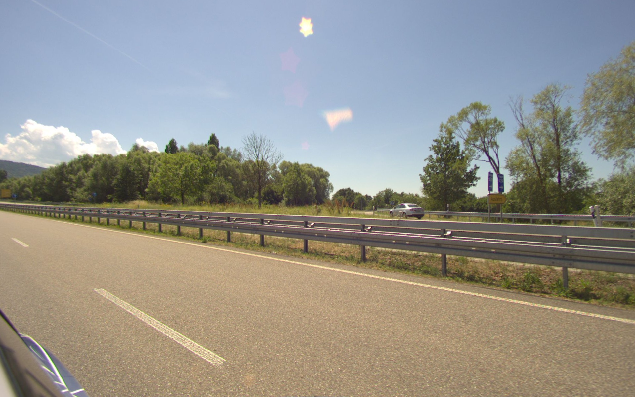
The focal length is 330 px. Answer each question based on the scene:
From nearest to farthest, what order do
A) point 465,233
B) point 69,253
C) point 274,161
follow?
point 465,233
point 69,253
point 274,161

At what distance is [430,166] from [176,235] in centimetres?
2915

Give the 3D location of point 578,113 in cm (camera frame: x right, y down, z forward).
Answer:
(1618, -498, 2007)

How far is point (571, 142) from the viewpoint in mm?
24440

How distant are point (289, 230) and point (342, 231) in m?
1.99

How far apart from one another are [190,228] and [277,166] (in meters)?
27.1

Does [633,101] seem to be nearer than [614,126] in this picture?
Yes

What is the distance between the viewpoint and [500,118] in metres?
30.2

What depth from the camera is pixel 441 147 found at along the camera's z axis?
3513cm

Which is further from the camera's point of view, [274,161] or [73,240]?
[274,161]

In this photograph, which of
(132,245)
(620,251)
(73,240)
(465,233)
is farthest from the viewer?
(73,240)

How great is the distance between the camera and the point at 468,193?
1350 inches

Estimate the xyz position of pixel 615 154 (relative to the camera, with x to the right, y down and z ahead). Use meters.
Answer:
(19.78, -2.74, 21.56)

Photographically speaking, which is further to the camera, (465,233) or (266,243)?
(266,243)

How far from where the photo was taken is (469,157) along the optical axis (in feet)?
102

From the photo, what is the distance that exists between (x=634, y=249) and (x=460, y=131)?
2596cm

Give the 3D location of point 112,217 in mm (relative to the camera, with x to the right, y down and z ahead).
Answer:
(-11989, 1153, 19799)

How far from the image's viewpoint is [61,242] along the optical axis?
11322 mm

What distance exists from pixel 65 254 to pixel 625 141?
29.1 meters

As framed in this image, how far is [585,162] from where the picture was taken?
22329mm

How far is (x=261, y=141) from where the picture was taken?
41445mm

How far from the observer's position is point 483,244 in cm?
602

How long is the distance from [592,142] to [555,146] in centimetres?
265
